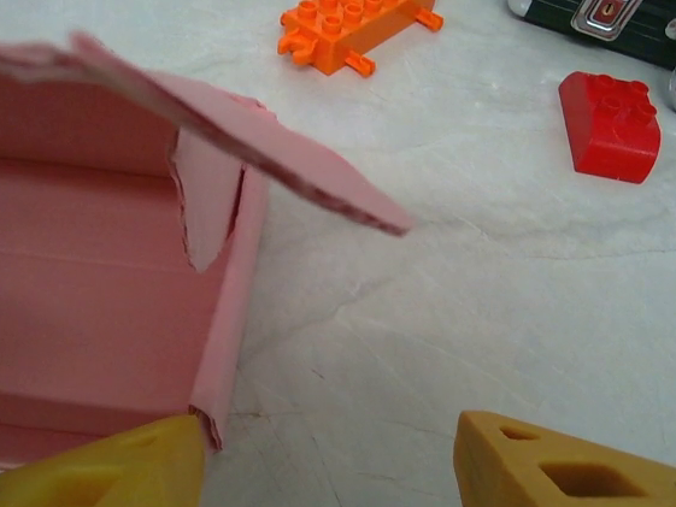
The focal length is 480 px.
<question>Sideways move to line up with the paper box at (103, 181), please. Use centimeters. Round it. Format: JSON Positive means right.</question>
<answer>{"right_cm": -9}</answer>
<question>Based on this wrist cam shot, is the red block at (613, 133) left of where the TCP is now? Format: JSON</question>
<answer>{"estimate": false}</answer>
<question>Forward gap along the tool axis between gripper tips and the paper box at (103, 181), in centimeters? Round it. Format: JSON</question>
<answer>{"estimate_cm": 11}</answer>
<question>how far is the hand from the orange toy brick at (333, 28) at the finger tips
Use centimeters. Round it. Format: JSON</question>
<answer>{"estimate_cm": 20}</answer>
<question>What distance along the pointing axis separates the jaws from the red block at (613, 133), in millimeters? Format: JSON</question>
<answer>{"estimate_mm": 148}</answer>
